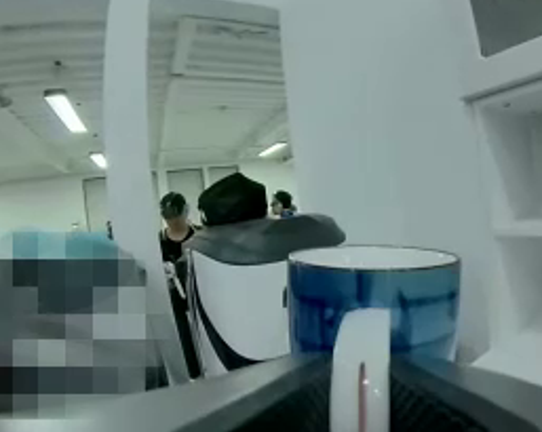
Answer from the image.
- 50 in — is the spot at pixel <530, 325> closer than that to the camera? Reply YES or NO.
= YES
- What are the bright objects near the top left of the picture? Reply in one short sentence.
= They are ceiling lights.
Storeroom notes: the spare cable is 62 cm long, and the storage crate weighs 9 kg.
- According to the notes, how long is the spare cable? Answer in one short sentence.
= The spare cable is 62 cm long.
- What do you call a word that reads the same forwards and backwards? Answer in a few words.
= A palindrome
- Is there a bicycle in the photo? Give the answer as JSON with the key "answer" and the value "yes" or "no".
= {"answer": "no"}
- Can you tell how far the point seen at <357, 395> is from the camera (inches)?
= 3.6
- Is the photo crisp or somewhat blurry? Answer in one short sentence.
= The photo is somewhat blurry.
